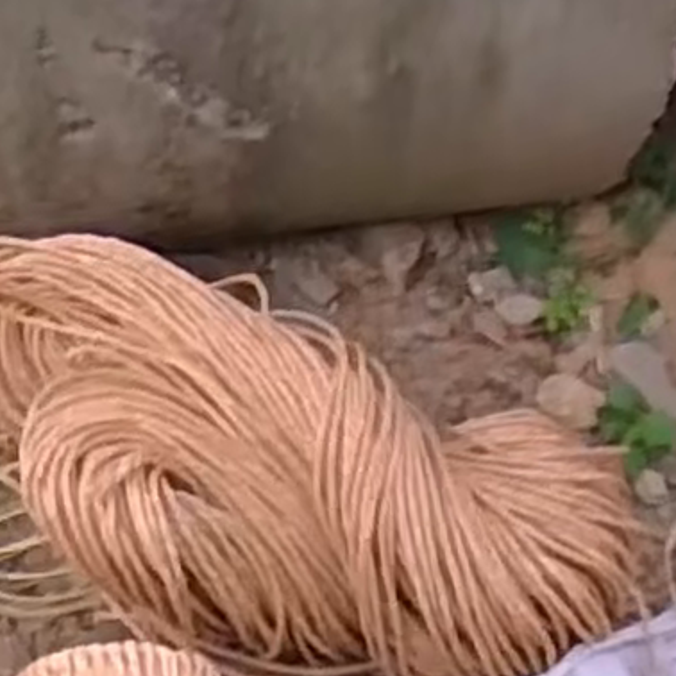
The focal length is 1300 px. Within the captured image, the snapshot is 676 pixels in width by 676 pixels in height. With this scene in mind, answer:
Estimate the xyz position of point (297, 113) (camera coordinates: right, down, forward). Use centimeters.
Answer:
(-3.2, -17.7, 102.7)

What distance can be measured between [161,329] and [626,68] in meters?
0.445

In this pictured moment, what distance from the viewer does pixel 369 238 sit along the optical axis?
1286mm

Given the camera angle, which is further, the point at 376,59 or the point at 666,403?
the point at 666,403

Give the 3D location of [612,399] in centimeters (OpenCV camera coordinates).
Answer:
(24.6, 5.6, 118.4)

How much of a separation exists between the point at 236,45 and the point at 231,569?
1.316 ft

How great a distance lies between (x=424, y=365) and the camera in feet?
4.020

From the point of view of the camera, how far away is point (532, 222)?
4.255 feet

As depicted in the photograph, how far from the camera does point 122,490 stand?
754 millimetres

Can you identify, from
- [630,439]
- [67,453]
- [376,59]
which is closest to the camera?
[67,453]

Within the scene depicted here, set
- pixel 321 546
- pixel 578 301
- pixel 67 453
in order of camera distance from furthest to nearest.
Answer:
pixel 578 301 > pixel 321 546 > pixel 67 453

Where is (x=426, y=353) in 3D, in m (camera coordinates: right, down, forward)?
(0.083, 0.015, 1.228)

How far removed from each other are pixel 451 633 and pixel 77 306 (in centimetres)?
33.9

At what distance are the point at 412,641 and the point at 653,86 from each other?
505 mm

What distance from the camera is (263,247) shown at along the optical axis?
128.5 centimetres

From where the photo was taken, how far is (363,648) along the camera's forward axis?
89.8 centimetres

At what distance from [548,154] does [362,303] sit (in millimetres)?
235

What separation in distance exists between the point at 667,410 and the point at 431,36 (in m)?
0.432

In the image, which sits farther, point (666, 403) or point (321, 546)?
point (666, 403)

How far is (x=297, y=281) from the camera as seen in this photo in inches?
50.02

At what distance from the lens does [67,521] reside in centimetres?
76.8

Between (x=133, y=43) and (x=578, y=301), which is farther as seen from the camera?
(x=578, y=301)

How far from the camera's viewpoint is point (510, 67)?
1.043 m
